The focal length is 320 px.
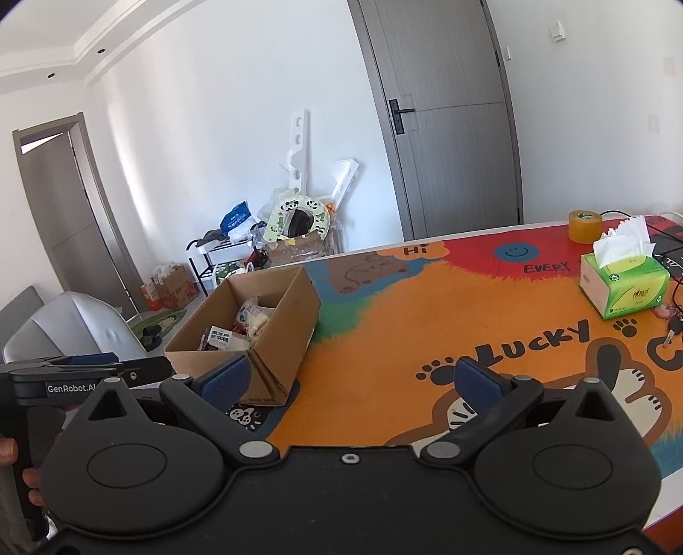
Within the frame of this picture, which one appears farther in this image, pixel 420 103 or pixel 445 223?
pixel 445 223

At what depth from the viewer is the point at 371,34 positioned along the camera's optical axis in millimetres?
1524

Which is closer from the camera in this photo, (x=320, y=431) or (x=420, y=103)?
(x=320, y=431)

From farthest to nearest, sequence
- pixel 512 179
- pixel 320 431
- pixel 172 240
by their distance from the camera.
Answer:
pixel 172 240 → pixel 512 179 → pixel 320 431

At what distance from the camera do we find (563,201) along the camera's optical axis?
126.6cm

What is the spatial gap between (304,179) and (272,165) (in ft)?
0.879

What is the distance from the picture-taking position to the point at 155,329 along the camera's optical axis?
7.024 feet

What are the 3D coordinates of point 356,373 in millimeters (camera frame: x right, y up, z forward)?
(7, -117, 398)

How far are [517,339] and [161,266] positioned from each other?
287.4 centimetres

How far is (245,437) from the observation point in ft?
0.197

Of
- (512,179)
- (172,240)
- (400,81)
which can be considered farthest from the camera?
(172,240)

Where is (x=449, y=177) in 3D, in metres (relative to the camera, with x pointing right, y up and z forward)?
(0.640, 0.677, 1.924)

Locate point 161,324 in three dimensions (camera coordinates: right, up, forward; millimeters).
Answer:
(-1546, -350, 2260)

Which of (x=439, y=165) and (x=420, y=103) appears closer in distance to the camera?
(x=420, y=103)

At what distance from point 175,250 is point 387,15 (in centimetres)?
244.5

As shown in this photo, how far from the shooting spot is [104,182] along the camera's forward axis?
207.4 centimetres

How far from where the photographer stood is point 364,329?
1.566ft

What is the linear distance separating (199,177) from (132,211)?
2.824ft

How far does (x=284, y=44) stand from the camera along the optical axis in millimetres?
1602

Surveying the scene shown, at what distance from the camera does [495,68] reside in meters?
1.512

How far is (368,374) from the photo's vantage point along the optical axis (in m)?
0.393

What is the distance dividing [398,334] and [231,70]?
84.75 inches

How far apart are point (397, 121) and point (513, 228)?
4.699 feet
